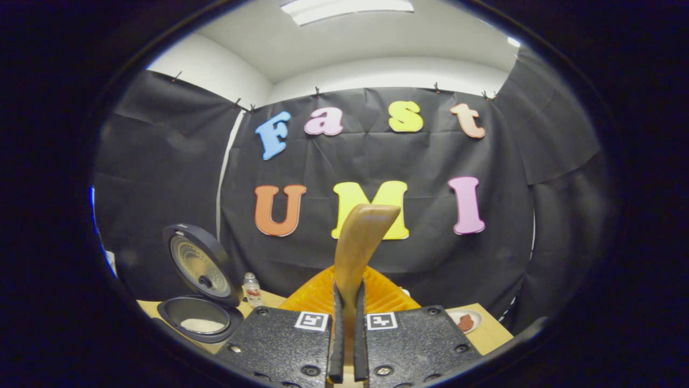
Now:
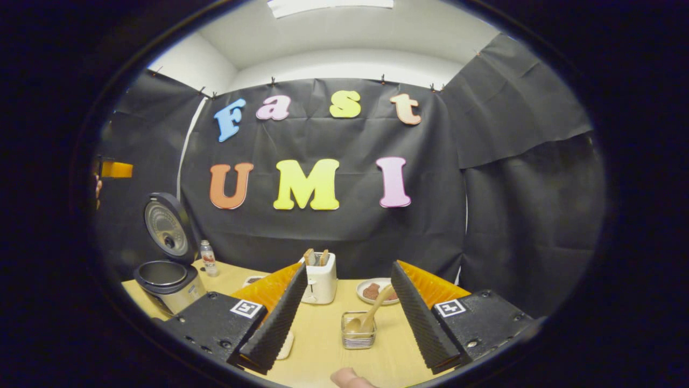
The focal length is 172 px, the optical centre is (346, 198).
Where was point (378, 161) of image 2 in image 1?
[450, 183]
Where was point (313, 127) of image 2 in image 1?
[373, 144]
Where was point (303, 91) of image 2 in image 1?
[354, 102]
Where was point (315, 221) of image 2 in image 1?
[380, 252]
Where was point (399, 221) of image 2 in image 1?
[470, 247]
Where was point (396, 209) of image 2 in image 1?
[469, 235]
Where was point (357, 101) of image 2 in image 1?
[417, 113]
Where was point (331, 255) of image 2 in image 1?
[408, 294]
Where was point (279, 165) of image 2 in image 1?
[336, 188]
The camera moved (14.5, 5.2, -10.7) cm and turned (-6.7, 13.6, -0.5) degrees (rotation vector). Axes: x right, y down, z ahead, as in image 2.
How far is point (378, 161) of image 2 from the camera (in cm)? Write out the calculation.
In image 1: (450, 183)
Lens distortion: too large to triangulate
Depth: about 89.9 cm
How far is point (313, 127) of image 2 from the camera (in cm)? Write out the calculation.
In image 1: (373, 144)
Lens distortion: too large to triangulate
Depth: about 93.2 cm
